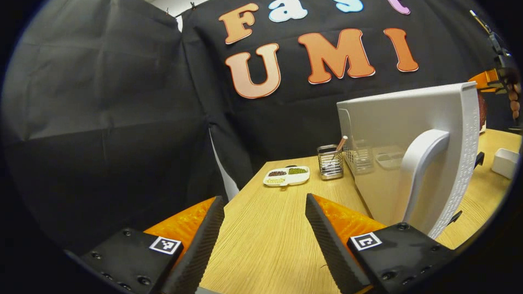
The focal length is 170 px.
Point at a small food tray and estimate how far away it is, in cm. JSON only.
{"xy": [279, 178], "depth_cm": 57.5}
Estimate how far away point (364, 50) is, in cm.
73.0
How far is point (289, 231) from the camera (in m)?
0.27
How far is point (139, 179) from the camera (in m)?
0.51
